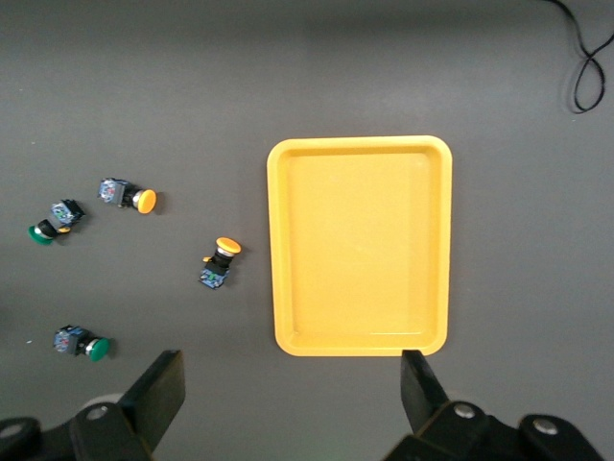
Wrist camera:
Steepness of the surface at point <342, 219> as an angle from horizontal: 1°
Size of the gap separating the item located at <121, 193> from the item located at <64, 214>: 4.0 cm
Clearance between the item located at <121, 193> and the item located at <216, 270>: 10.9 cm
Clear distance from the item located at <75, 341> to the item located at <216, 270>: 19.7 cm
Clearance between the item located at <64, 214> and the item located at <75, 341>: 13.9 cm
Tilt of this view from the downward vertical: 9°
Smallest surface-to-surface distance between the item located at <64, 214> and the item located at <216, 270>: 19.9 cm
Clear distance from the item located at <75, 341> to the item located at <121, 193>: 22.1 cm
